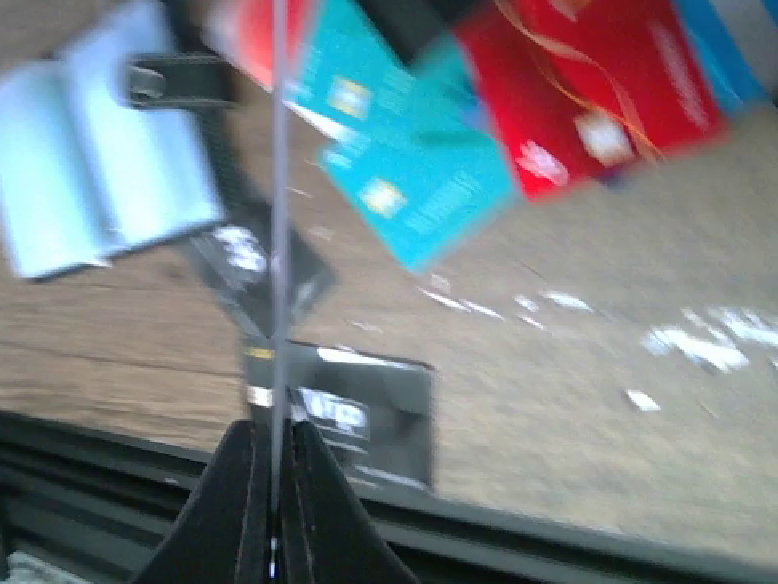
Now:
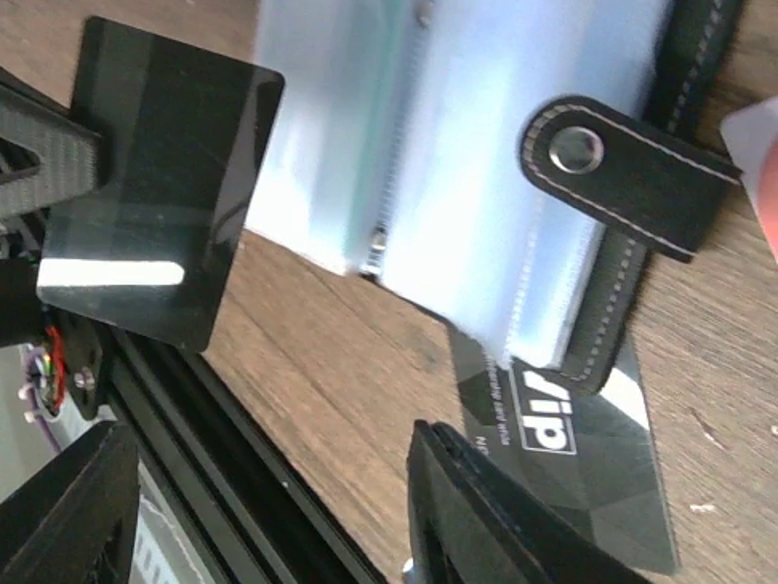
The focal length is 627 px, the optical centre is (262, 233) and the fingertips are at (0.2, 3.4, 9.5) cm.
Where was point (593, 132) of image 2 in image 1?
[152, 70]
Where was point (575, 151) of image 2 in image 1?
[154, 85]
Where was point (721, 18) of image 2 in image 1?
[189, 1]
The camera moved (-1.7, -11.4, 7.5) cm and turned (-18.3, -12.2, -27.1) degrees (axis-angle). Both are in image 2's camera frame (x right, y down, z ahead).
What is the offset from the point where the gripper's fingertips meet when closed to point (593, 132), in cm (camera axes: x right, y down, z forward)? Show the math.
Match in image 1: (152, 70)
Lens distortion: small
With the camera's turn undone = (152, 70) rotated by (18.3, 12.2, 27.1) degrees = (428, -171)
Parallax in y = -171 − 132 = -303 px
Pixels from centre = -171 − 233 = -404 px
Depth = (focal length × move down − pixels from centre × move ahead) ÷ parallax = (627 × (-11.4) − (-404) × 7.5) ÷ (-303) = (-7147.8 − (-3030)) ÷ (-303) = -4117.8 ÷ (-303) = 13.6 cm
Right of the camera = (x − centre x) × depth ÷ focal length = (593 − 262) × 13.6 ÷ 627 = 7.2 cm
Down from the camera = (y − centre y) × depth ÷ focal length = (132 − 233) × 13.6 ÷ 627 = -2.2 cm
From the fingertips = (right, down, depth) − fingertips = (7.2, -2.2, 13.6) − (0.2, 3.4, 9.5) = (7.0, -5.6, 4.1) cm
Between the fingers? no
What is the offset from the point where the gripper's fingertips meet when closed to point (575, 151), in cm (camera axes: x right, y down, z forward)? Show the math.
Match in image 1: (154, 85)
Lens distortion: small
With the camera's turn undone = (154, 85) rotated by (18.3, 12.2, 27.1) degrees = (421, -151)
Parallax in y = -151 − 151 = -302 px
Pixels from centre = -151 − 233 = -384 px
Depth = (focal length × move down − pixels from centre × move ahead) ÷ parallax = (627 × (-11.4) − (-384) × 7.5) ÷ (-302) = (-7147.8 − (-2880)) ÷ (-302) = -4267.8 ÷ (-302) = 14.1 cm
Right of the camera = (x − centre x) × depth ÷ focal length = (575 − 262) × 14.1 ÷ 627 = 7.0 cm
Down from the camera = (y − centre y) × depth ÷ focal length = (151 − 233) × 14.1 ÷ 627 = -1.8 cm
From the fingertips = (right, down, depth) − fingertips = (7.0, -1.8, 14.1) − (0.2, 3.4, 9.5) = (6.8, -5.2, 4.6) cm
Between the fingers? no
